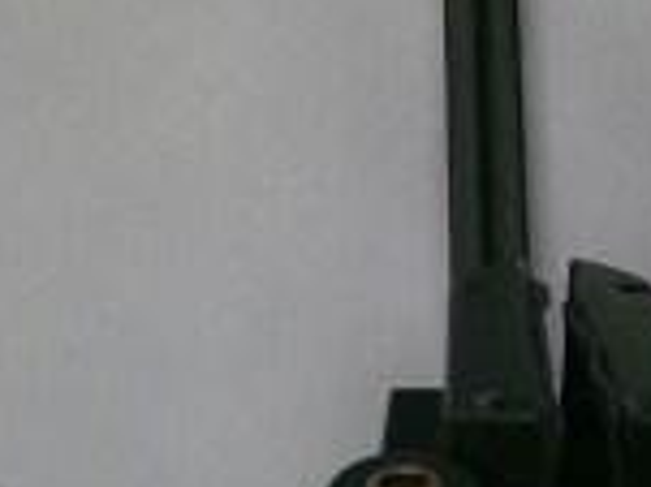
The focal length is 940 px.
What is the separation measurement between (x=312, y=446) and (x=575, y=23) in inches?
2.86

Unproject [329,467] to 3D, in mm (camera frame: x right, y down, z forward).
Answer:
(1, 28, 118)

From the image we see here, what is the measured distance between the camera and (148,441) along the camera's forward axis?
4.94 inches

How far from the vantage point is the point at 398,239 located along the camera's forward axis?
0.420 feet

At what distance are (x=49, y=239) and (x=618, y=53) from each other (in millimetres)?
87

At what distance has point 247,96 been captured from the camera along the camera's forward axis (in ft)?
0.474

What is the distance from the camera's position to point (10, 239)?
14.4 cm

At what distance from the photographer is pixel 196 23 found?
153 mm

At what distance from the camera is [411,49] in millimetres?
141

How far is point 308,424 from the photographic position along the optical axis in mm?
121

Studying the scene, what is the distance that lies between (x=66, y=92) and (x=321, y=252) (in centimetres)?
5.1

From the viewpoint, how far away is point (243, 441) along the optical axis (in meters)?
0.122

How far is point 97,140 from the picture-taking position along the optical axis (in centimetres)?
14.8

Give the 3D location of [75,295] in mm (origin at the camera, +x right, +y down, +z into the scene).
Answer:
(-34, 7, 137)

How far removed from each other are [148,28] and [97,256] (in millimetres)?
40

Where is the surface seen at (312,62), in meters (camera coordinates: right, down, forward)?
(-0.001, -0.027, 0.145)

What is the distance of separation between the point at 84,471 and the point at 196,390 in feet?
0.057
